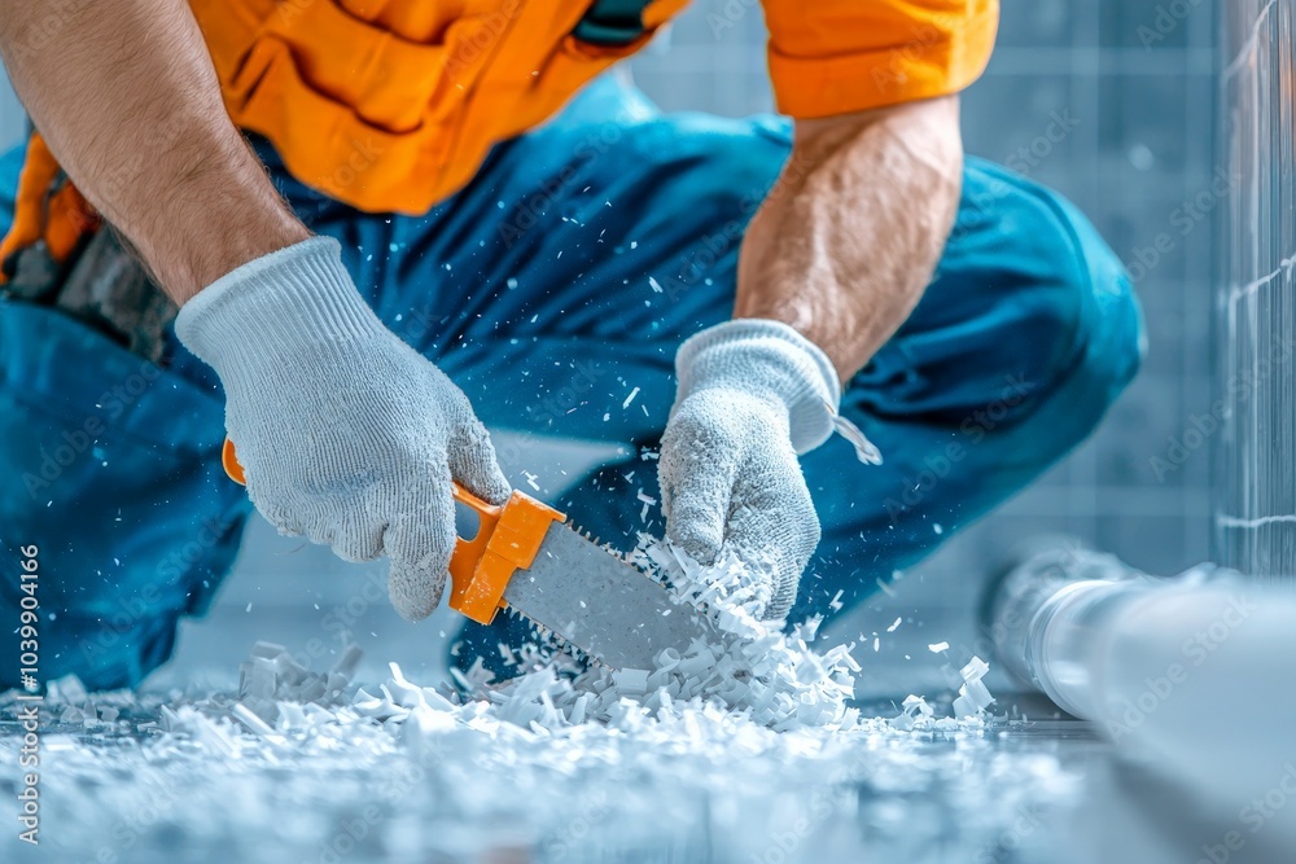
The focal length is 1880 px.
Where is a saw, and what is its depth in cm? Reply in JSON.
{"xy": [556, 583], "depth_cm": 96.6}
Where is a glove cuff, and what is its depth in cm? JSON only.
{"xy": [276, 310], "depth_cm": 98.2}
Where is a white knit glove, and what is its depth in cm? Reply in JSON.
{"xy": [341, 416], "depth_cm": 97.6}
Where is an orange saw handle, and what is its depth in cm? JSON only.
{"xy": [480, 552], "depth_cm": 98.1}
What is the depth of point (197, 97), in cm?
101.6
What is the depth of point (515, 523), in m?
0.963
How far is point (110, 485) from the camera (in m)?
1.336
